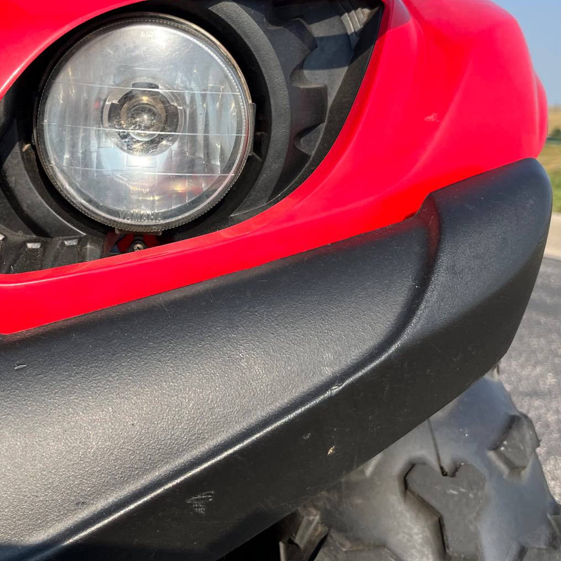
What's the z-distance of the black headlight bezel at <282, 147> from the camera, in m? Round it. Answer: Around 0.69 meters.
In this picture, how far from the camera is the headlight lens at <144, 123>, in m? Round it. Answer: About 0.67 meters.
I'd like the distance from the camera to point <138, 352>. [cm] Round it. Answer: Looks like 61 centimeters.
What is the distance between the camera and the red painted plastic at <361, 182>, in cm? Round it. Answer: About 68 centimeters from the camera.
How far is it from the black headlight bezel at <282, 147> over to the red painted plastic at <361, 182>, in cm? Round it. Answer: Best guess: 5 centimeters.
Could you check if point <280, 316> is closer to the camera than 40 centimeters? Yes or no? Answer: No
